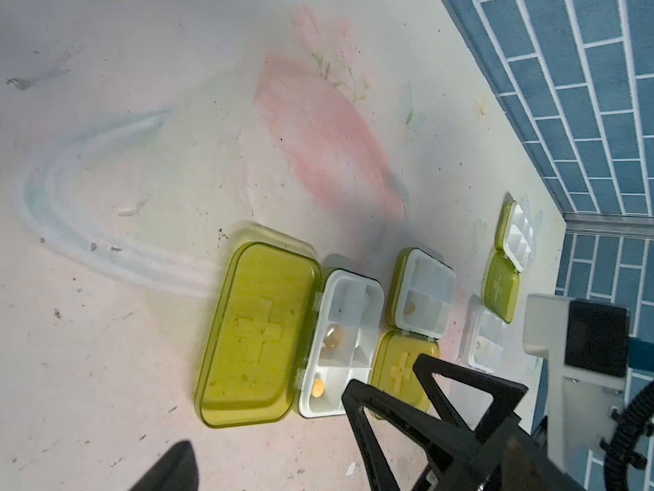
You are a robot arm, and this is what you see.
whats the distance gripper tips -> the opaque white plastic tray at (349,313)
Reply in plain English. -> Estimated at 18cm.
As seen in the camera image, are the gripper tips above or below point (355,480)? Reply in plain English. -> The gripper tips appear above point (355,480) in the camera image.
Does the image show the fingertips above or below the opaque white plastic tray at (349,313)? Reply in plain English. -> In the image, the fingertips are below the opaque white plastic tray at (349,313).
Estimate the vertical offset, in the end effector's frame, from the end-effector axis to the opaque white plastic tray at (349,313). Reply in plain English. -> Move 9cm down.
